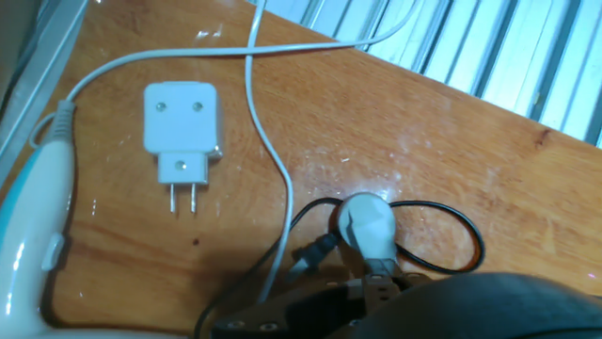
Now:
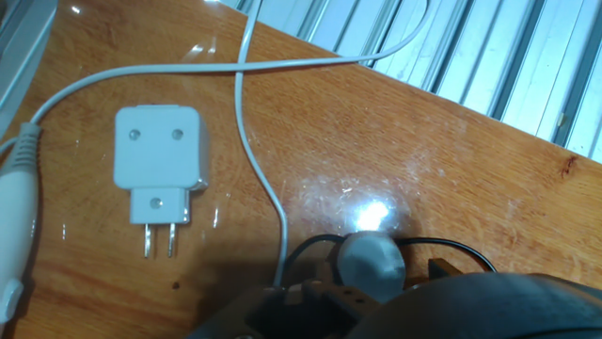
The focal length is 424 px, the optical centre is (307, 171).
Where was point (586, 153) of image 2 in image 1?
[558, 127]
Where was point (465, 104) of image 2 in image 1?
[449, 83]
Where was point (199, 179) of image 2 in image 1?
[216, 147]
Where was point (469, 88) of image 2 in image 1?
[454, 69]
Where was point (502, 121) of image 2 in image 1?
[483, 98]
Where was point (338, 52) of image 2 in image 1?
[336, 37]
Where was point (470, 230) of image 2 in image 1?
[454, 194]
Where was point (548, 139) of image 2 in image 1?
[525, 115]
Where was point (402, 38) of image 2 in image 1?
[394, 24]
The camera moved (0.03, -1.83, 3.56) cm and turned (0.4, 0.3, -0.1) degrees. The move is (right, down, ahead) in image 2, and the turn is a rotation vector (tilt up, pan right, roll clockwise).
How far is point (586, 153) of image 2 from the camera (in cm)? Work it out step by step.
Same point in image 1: (558, 127)
Lens distortion: small
With the camera's turn undone = (558, 127) rotated by (-0.4, -0.3, 0.1) degrees = (555, 131)
Parallax in x = 555 − 586 = -31 px
Pixels from centre = 555 − 307 = 248 px
Depth = (focal length × move right − pixels from centre × move ahead) / parallax = (424 × 0.03 − 248 × 3.56) / (-31) = (12.72 − 882.88) / (-31) = -870.16 / (-31) = 28.1 cm
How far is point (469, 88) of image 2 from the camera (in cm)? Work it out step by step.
Same point in image 1: (454, 69)
Lens distortion: small
With the camera's turn undone = (454, 69) rotated by (-0.4, -0.3, 0.1) degrees = (451, 73)
Parallax in x = 451 − 469 = -18 px
Pixels from centre = 451 − 307 = 144 px
Depth = (focal length × move right − pixels from centre × move ahead) / parallax = (424 × 0.03 − 144 × 3.56) / (-18) = (12.72 − 512.64) / (-18) = -499.92 / (-18) = 27.8 cm
